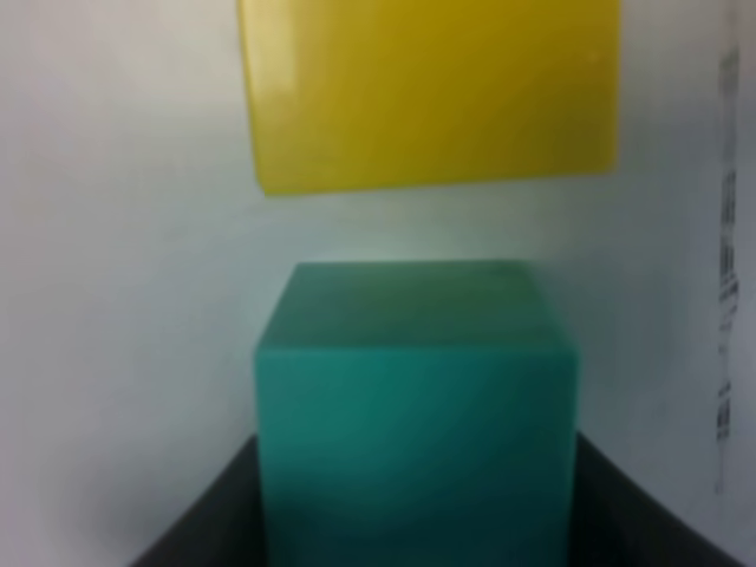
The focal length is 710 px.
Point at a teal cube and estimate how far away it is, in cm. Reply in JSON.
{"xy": [414, 402], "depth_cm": 9.6}
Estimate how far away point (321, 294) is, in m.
0.113
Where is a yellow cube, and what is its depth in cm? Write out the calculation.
Position in the image: (431, 95)
Edges: (247, 97), (617, 97)
Size in the image = 617 − 247 = 370 px
Real size ≈ 5.9 cm
Depth = focal length × real size ÷ size in the image = 710 × 5.9 ÷ 370 = 11.3 cm
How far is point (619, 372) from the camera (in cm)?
13.2
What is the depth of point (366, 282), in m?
0.118
